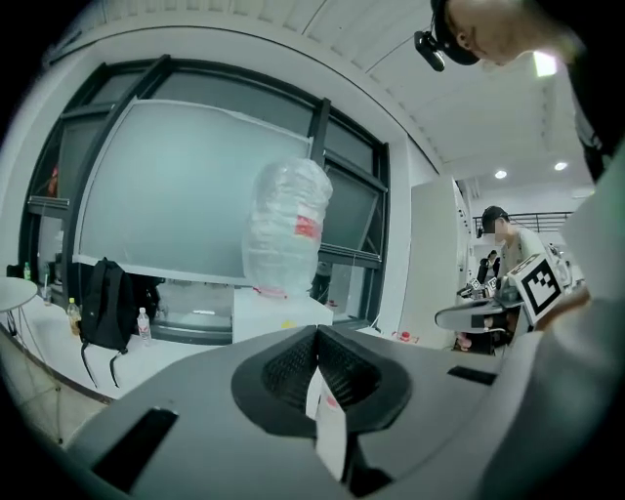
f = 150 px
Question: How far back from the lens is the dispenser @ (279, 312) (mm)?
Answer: Estimated at 368 mm.

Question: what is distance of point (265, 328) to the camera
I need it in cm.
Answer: Looks like 33.8 cm.

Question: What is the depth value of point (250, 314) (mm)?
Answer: Depth: 329 mm.

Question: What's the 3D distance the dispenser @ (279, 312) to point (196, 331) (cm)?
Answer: About 81.5 cm apart.

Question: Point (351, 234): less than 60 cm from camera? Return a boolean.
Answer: false

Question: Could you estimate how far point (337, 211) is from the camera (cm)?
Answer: Looks like 126.6 cm.

